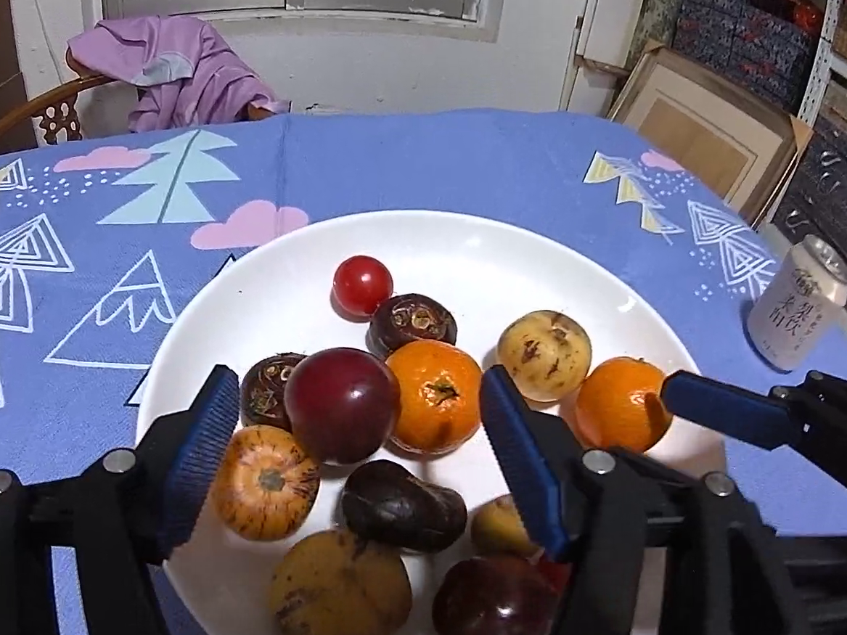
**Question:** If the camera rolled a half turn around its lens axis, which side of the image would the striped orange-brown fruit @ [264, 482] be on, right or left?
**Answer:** right

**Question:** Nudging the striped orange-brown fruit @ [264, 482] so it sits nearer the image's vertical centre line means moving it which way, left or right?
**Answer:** right

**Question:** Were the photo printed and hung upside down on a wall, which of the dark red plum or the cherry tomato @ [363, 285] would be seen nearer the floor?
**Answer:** the cherry tomato

